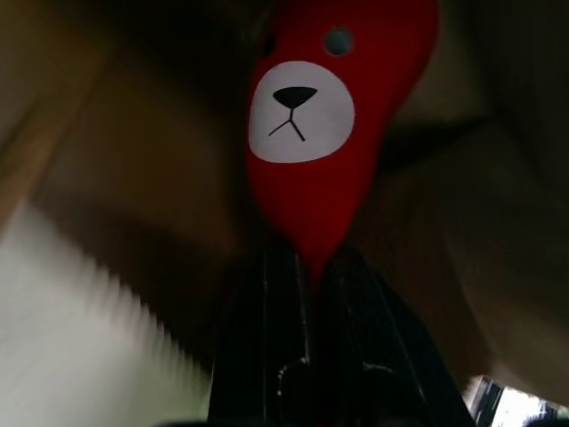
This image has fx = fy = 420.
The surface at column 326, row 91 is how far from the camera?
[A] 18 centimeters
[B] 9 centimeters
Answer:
[B]
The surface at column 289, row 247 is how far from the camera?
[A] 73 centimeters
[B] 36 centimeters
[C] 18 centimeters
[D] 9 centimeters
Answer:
[D]
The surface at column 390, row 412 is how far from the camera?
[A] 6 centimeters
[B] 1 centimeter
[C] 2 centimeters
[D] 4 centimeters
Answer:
[A]
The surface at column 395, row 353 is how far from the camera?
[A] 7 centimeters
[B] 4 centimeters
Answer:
[A]
